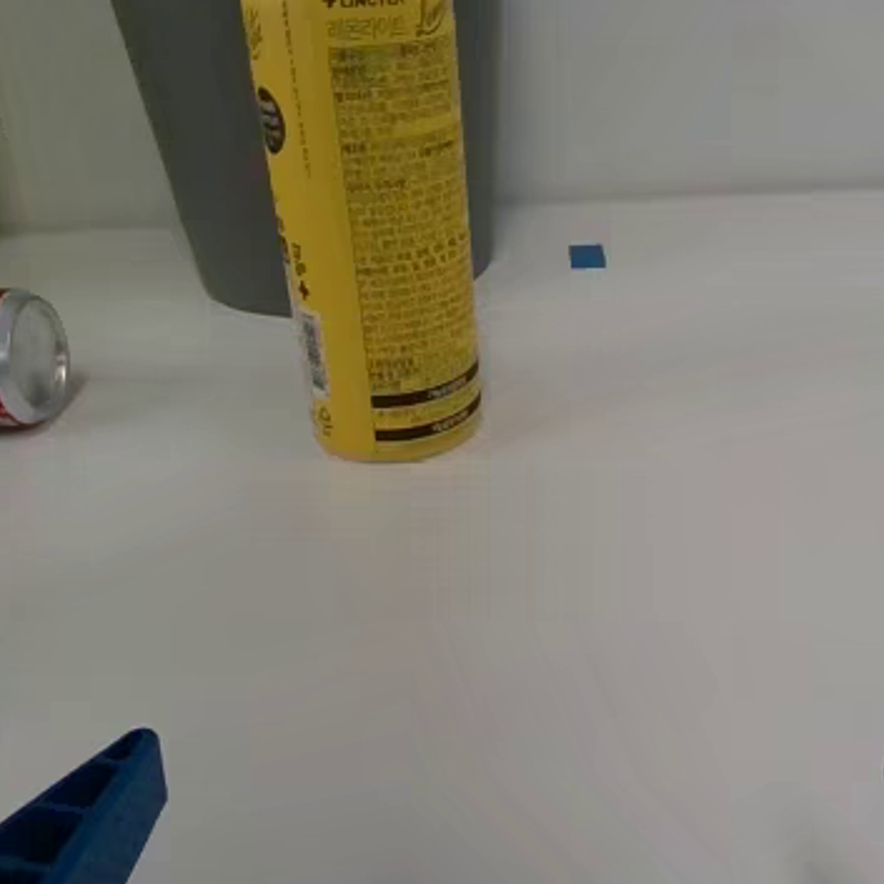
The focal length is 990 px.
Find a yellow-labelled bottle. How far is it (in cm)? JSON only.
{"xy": [349, 23], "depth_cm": 27.0}
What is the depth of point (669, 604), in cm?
27.9
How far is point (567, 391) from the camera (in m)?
0.395
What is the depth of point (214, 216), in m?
0.459
